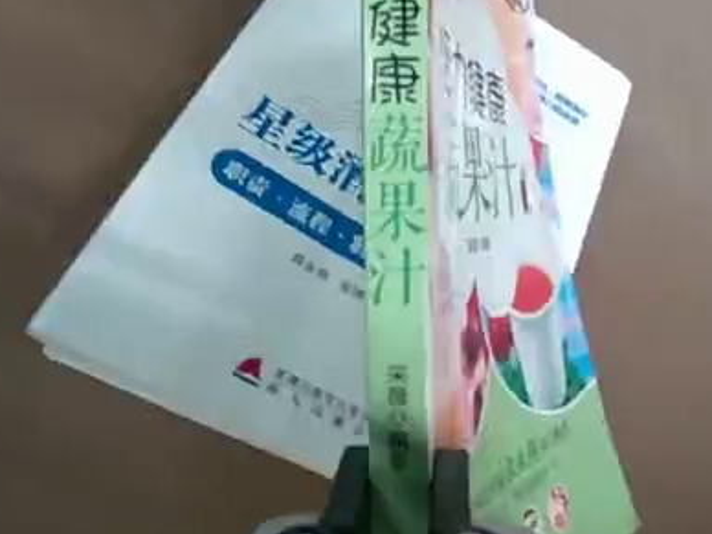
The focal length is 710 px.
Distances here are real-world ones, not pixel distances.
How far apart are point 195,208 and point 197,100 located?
0.043 metres

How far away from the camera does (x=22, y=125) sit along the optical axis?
11.34 inches

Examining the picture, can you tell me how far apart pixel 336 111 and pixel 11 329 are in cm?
14.2

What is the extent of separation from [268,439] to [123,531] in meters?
0.061

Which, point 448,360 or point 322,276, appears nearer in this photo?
point 448,360

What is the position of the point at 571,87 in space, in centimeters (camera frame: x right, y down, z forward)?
(10.3, -8.6, 33.0)

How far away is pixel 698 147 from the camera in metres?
0.427

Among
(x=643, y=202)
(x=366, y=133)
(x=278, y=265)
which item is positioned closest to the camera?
(x=366, y=133)

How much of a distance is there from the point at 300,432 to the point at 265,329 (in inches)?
1.46

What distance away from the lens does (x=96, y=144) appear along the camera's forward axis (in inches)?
11.62

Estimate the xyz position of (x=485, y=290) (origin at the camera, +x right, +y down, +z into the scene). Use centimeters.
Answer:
(3.6, 0.7, 19.5)

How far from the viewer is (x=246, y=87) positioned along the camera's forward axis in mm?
281

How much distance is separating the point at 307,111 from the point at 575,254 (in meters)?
0.136

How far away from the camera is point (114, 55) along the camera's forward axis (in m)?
0.310

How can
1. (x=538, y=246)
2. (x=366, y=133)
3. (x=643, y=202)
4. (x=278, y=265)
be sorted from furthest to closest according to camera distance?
(x=643, y=202)
(x=278, y=265)
(x=538, y=246)
(x=366, y=133)

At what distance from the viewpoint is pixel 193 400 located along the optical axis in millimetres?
237

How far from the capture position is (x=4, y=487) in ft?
0.811

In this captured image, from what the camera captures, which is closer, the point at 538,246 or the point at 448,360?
the point at 448,360

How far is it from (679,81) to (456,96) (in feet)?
1.092

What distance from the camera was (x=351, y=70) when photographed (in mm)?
297

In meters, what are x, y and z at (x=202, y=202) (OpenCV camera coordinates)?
(-0.053, -0.023, 0.260)

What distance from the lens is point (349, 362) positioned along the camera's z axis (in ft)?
0.845

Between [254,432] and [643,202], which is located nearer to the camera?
[254,432]
